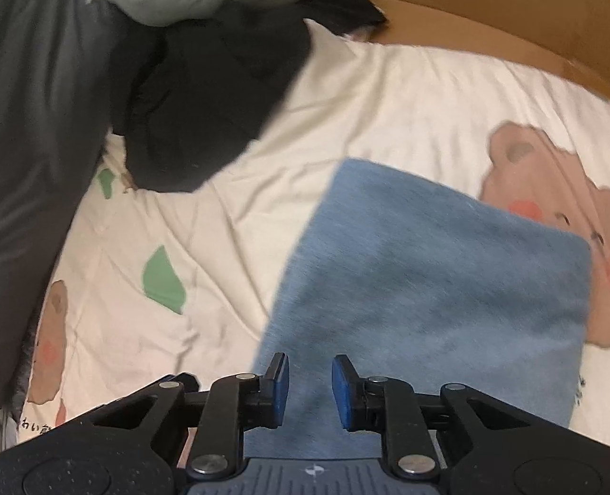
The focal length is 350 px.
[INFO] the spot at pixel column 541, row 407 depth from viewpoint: 194mm
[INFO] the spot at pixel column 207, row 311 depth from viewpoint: 324mm
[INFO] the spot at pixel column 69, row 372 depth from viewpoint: 376mm
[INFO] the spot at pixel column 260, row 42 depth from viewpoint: 330mm
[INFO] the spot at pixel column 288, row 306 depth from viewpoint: 238mm
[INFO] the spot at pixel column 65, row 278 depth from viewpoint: 422mm
